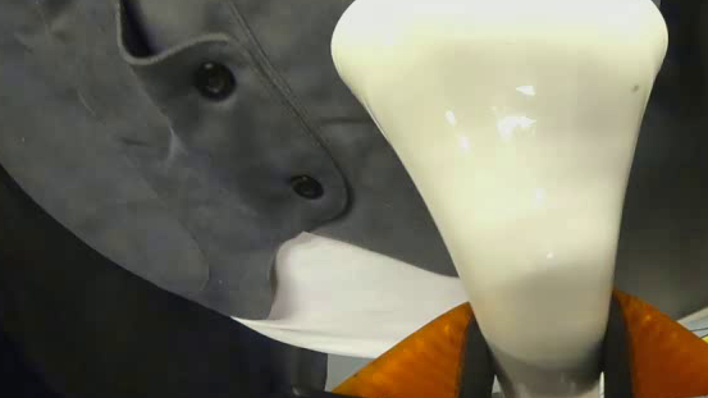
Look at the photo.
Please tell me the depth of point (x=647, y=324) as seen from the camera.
That's 0.101 m.
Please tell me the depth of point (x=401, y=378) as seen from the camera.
That's 0.104 m.
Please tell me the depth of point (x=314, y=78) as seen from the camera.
That's 0.163 m.
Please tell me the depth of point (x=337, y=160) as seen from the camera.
That's 0.209 m.
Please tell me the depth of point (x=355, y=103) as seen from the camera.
That's 0.172 m.
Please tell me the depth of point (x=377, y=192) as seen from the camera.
That's 0.234 m.
